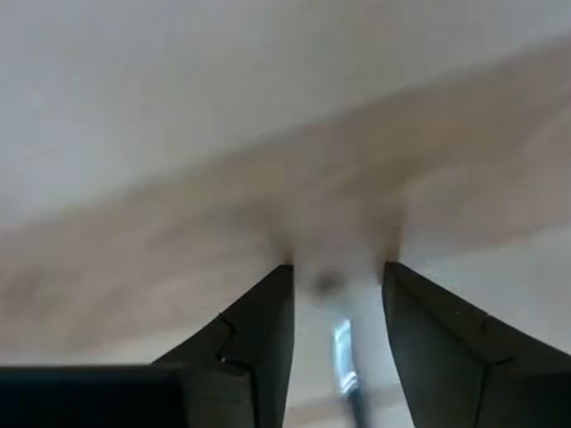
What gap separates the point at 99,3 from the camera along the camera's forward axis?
0.266 ft

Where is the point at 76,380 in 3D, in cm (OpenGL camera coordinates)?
(-1.8, -1.4, -3.5)

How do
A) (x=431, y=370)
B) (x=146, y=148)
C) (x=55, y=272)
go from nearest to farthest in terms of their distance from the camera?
(x=431, y=370) < (x=146, y=148) < (x=55, y=272)

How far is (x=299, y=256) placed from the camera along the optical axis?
0.360 feet

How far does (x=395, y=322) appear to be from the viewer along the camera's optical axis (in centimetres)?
9.3

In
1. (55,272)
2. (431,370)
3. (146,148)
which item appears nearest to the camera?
(431,370)

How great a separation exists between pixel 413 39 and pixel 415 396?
0.239 feet

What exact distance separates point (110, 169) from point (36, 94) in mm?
22

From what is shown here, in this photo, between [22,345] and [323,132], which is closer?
[323,132]

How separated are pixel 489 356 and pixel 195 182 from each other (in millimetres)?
72

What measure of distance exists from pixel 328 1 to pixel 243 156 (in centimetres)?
3.7

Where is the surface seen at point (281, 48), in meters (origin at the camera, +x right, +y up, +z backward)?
(-0.001, 0.034, -0.083)

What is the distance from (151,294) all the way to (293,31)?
3.19 inches

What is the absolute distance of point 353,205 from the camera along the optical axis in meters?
0.101

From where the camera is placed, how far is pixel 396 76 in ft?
0.277

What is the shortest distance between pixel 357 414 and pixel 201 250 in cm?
8.4

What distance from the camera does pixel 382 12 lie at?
7.8cm

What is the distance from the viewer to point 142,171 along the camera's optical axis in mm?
99

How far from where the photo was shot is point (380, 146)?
0.303ft

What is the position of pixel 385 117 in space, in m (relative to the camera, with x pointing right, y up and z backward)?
(0.022, 0.021, -0.089)

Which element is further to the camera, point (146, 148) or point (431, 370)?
point (146, 148)

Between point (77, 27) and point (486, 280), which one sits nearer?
point (77, 27)

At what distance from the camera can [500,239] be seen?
10.3 centimetres
